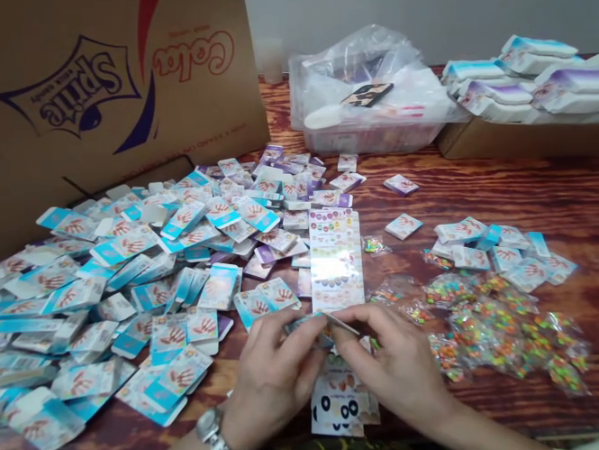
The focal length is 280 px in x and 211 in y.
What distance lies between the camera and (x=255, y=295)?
0.44m

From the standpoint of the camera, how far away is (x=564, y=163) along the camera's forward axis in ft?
2.11

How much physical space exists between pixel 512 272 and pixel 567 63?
1.886 feet

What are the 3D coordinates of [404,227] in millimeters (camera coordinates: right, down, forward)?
(191, 4, 521)

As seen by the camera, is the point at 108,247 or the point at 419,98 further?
the point at 419,98

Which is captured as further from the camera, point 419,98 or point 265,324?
point 419,98

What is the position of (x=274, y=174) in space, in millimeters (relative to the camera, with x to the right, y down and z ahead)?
(-49, -127, 524)

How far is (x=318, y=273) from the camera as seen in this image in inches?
17.44

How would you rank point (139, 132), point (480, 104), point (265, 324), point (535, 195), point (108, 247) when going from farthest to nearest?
point (535, 195) → point (480, 104) → point (139, 132) → point (108, 247) → point (265, 324)

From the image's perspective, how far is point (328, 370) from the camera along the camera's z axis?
1.205 feet

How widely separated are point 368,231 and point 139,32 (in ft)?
1.72

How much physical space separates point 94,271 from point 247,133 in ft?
1.50

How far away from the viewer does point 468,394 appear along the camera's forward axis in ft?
1.27

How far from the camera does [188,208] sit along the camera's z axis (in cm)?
42.0

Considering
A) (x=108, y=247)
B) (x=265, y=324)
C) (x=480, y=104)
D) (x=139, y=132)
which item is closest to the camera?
(x=265, y=324)

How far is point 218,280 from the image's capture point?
1.414 feet

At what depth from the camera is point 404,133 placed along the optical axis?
0.60 m

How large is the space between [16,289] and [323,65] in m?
0.84

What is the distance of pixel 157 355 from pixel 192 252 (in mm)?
180

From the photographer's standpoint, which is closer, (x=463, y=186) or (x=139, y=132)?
(x=139, y=132)

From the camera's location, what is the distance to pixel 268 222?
44.2 centimetres

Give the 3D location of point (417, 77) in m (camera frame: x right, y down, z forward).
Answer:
(0.268, -0.444, 0.606)

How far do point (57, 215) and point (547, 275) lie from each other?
769mm
